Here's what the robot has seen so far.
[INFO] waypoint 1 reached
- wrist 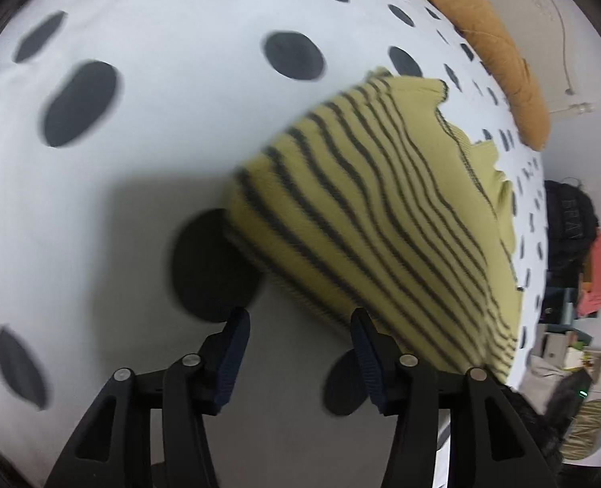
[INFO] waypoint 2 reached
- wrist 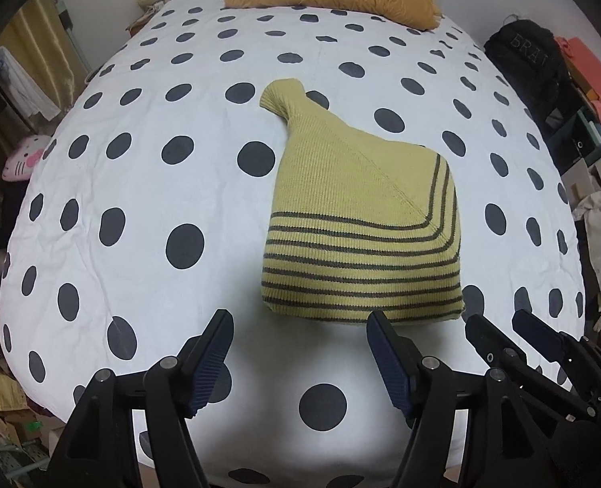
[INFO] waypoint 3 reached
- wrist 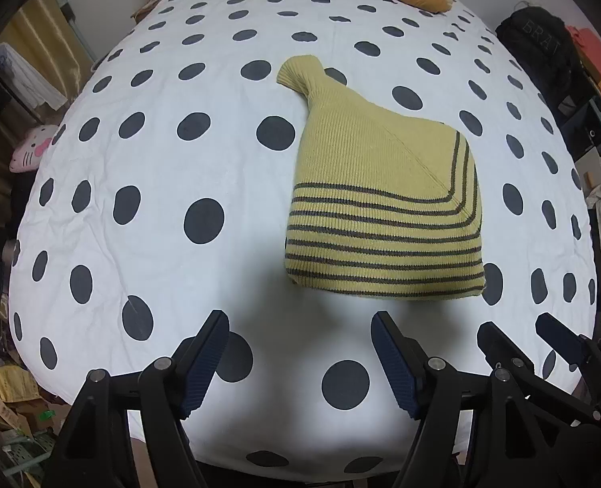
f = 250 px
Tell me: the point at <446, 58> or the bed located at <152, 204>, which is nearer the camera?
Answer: bed located at <152, 204>
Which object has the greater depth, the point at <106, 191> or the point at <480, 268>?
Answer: point at <106, 191>
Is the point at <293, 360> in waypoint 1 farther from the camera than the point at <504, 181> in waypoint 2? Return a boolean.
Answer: False
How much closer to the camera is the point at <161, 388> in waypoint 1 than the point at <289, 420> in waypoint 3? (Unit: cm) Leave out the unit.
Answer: 17.6
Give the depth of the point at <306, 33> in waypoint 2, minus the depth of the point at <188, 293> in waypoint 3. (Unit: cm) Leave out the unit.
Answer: 20.2
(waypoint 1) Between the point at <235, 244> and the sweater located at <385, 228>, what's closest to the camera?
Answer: point at <235, 244>
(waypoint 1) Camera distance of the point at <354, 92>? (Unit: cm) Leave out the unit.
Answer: 15.4
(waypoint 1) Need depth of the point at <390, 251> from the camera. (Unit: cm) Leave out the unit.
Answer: 15.3
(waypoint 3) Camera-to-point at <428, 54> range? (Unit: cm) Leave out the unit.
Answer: 40.6
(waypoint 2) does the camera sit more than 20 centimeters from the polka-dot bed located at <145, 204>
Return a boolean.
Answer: True
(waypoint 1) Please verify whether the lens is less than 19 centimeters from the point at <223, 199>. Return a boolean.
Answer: True
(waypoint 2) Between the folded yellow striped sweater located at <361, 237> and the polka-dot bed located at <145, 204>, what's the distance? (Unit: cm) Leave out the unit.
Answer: 30.2
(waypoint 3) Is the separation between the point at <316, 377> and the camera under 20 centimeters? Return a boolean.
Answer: False
